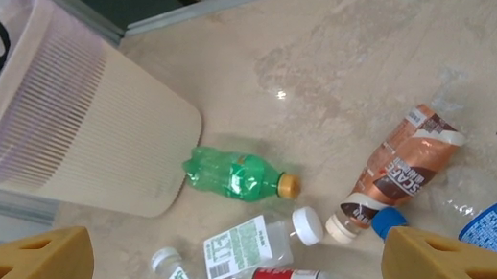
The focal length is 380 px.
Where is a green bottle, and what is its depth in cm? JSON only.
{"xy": [237, 173], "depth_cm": 47.8}
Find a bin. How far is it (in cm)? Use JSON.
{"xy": [93, 139], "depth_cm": 44.8}
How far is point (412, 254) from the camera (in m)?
0.080
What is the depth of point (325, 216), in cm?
44.2
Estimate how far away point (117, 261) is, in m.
0.621
